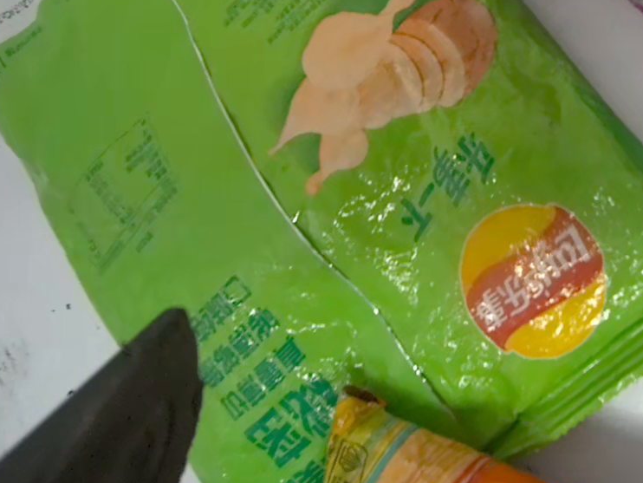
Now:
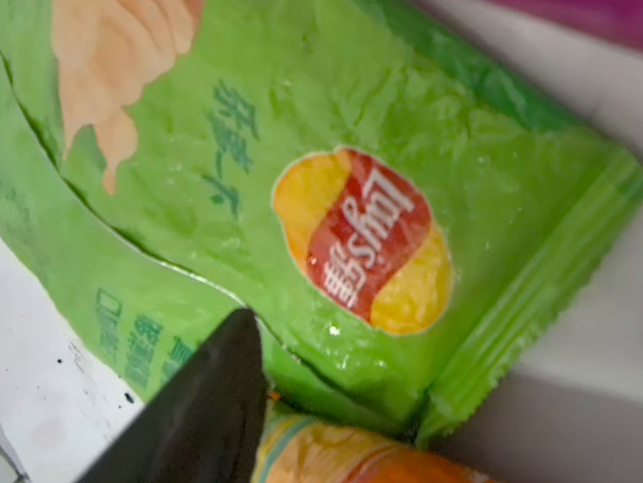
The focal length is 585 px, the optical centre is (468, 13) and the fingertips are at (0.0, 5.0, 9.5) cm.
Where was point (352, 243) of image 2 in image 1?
[529, 277]
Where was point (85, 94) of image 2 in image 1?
[327, 109]
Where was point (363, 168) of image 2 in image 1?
[563, 222]
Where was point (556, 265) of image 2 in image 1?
out of view
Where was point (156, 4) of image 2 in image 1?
[440, 66]
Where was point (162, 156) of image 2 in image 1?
[378, 175]
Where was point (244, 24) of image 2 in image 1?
[507, 102]
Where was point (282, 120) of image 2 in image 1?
[512, 174]
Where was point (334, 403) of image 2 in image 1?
[434, 415]
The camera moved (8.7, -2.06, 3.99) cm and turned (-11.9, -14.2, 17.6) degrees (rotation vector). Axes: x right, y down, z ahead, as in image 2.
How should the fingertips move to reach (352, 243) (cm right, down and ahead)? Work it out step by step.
In image 1: (529, 277)
Lens distortion: small
With the camera's turn undone = (529, 277) rotated by (11.9, 14.2, -17.6) degrees = (733, 104)
Parallax in x = 733 - 352 = 381 px
Pixels from centre = 733 - 468 = 265 px
Depth = (focal length * move right - pixels from centre * move ahead) / parallax = (585 * 8.7 - 265 * 3.99) / 381 = (5089.5 - 1057.35) / 381 = 4032.15 / 381 = 10.6 cm
Right of the camera ~ -2.1 cm
Down from the camera ~ 3.9 cm
From the fingertips = (right, down, depth) - fingertips = (-2.1, 3.9, 10.6) - (0.0, 5.0, 9.5) = (-2.1, -1.1, 1.1) cm
Between the fingers? maybe
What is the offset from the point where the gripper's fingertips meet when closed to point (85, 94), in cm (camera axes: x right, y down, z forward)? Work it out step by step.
In image 1: (327, 109)
Lens distortion: small
With the camera's turn undone = (327, 109) rotated by (11.9, 14.2, -17.6) degrees = (490, 2)
Parallax in x = 490 - 85 = 405 px
Pixels from centre = 490 - 468 = 22 px
Depth = (focal length * move right - pixels from centre * move ahead) / parallax = (585 * 8.7 - 22 * 3.99) / 405 = (5089.5 - 87.78) / 405 = 5001.72 / 405 = 12.3 cm
Right of the camera = (x - centre x) * depth / focal length = (85 - 468) * 12.3 / 585 = -8.1 cm
Down from the camera = (y - centre y) * depth / focal length = (94 - 13) * 12.3 / 585 = 1.7 cm
From the fingertips = (right, down, depth) - fingertips = (-8.1, 1.7, 12.3) - (0.0, 5.0, 9.5) = (-8.1, -3.3, 2.8) cm
Between the fingers? no
